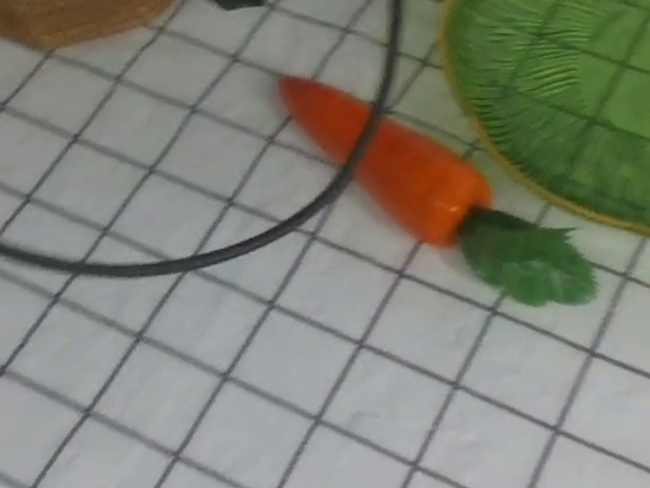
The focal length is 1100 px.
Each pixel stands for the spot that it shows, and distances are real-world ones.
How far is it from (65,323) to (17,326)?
0.89 inches

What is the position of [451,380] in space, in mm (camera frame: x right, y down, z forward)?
(56, 60, 491)

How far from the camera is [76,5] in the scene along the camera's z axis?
23.29 inches

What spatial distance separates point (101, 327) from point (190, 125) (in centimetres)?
12.1

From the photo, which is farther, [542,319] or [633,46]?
[633,46]

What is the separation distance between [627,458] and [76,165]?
0.308 m

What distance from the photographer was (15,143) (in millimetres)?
587

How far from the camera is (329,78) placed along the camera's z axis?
584mm

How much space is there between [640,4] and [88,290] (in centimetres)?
32.5

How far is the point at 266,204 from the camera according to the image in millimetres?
549

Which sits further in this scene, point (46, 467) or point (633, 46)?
point (633, 46)

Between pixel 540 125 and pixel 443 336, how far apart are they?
12.6 centimetres

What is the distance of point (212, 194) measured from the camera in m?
0.556

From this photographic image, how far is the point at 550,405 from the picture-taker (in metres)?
0.479

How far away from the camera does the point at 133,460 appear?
48.9 centimetres

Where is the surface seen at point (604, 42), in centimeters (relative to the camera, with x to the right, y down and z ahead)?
(14.8, -10.7, 57.7)

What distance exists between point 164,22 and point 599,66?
240mm

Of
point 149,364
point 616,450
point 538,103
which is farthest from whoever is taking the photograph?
point 538,103

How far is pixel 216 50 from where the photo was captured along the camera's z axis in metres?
0.604

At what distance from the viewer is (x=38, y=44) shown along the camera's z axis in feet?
2.008

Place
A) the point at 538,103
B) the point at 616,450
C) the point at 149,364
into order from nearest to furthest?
the point at 616,450 < the point at 149,364 < the point at 538,103

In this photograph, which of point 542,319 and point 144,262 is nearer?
point 542,319

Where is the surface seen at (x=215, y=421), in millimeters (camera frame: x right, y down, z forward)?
(-48, 78, 494)
